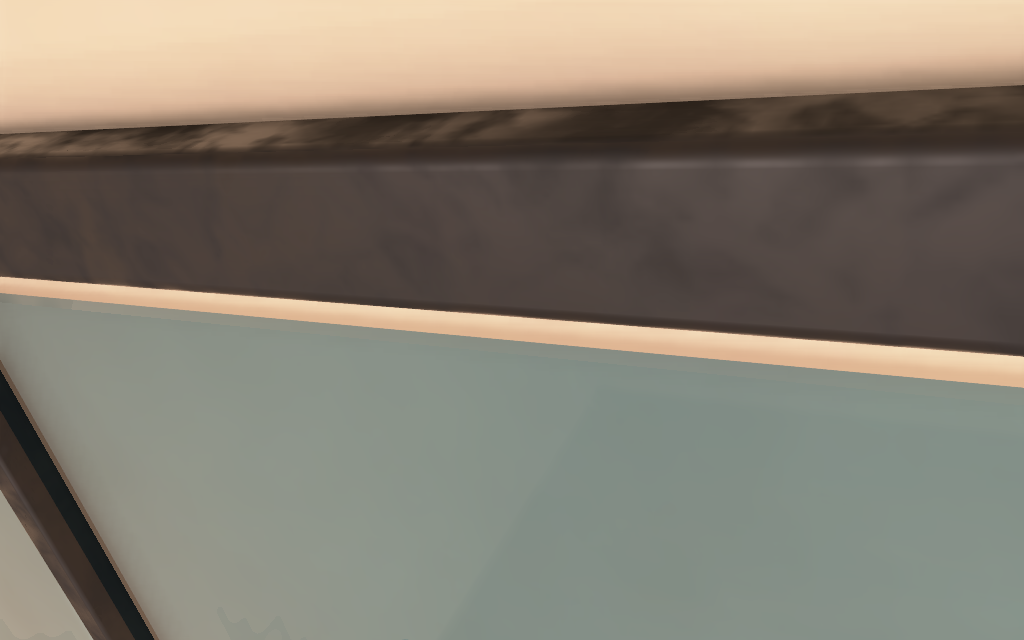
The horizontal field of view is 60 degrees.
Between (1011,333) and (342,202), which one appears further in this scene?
(342,202)

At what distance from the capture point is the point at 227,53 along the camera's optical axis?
1.140 ft

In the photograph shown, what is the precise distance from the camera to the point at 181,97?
1.218 ft

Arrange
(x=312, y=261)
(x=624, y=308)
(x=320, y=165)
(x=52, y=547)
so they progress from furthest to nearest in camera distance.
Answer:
(x=52, y=547) > (x=312, y=261) > (x=320, y=165) > (x=624, y=308)

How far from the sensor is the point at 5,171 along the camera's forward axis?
39.6 cm

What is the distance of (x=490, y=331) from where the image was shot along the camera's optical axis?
1.190 ft

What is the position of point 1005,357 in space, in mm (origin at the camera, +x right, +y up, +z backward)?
(151, -11, -272)

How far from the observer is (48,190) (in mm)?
388

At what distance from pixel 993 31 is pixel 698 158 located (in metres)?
0.080

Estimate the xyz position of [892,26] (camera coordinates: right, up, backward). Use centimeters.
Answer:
(10.2, 7.9, -23.8)

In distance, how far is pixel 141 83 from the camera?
0.378m

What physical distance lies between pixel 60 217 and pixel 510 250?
226 mm

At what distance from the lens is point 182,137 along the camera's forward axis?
361mm

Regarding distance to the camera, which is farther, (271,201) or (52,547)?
(52,547)

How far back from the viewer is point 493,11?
0.944ft

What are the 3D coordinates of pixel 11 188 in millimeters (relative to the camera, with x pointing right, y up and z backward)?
(-225, 59, -399)

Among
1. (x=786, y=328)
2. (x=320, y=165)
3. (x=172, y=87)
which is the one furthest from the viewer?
(x=172, y=87)

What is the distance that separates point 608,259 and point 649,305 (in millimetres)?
19

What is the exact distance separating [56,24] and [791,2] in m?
0.307

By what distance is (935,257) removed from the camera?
9.05 inches

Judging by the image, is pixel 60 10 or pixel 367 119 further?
pixel 60 10

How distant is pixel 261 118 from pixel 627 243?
6.76 inches

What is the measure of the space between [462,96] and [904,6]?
0.467 ft
